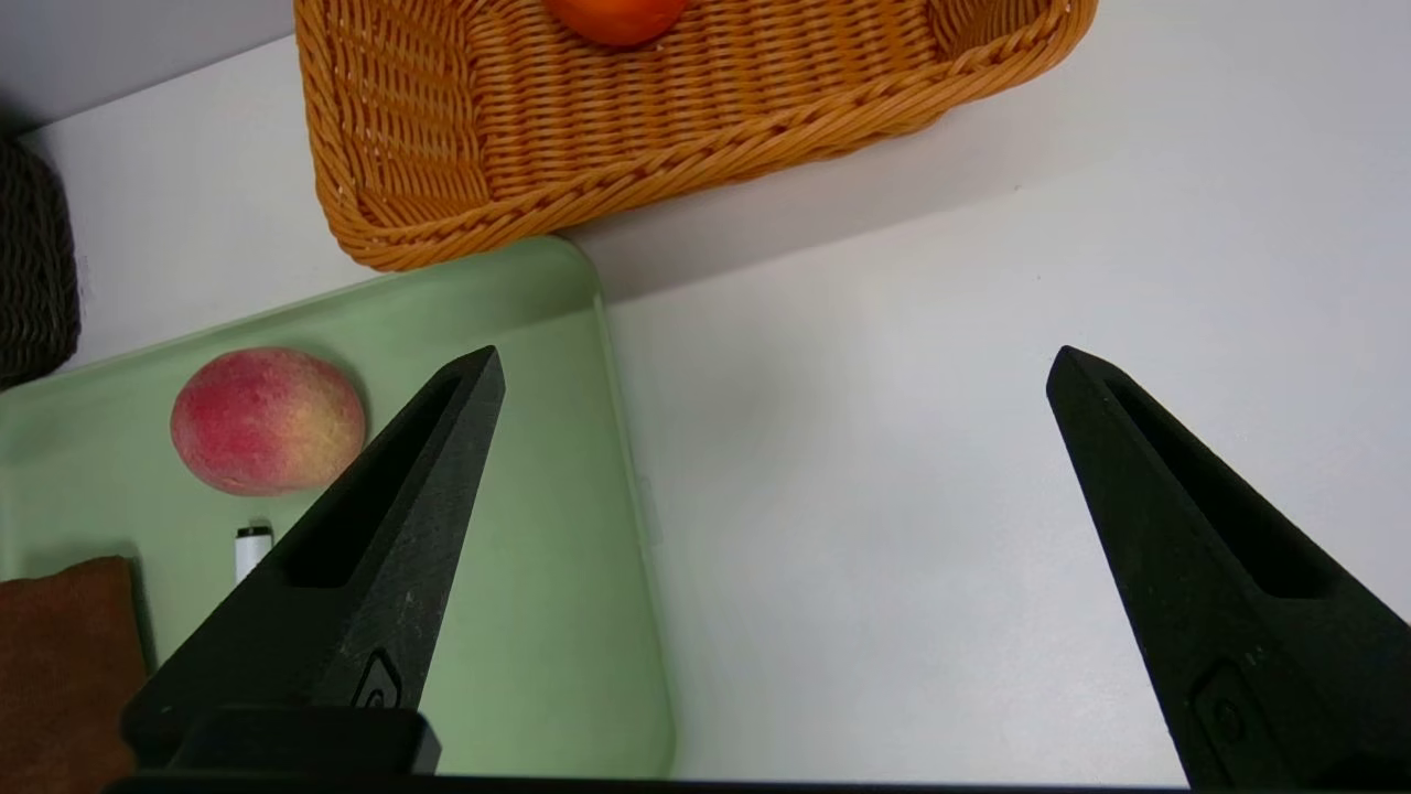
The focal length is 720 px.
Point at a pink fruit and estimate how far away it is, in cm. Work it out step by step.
Location: (267, 415)
Edge pixels: (268, 347), (268, 494)
Size in the image = 494 − 347 = 147 px
True size ≈ 6.5 cm
Distance from the camera = focal length × true size ÷ size in the image = 720 × 6.5 ÷ 147 = 31.8 cm
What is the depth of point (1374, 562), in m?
0.271
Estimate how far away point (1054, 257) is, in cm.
31.0
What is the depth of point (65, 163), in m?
0.428
